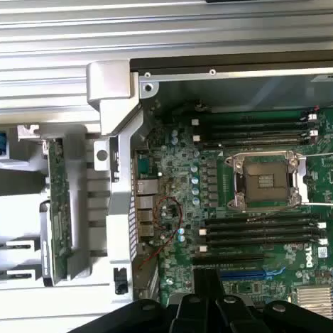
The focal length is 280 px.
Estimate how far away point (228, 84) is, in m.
0.247
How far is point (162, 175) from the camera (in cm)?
36.3
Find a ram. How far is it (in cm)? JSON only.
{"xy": [60, 204], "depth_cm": 32.5}
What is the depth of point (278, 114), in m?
0.364
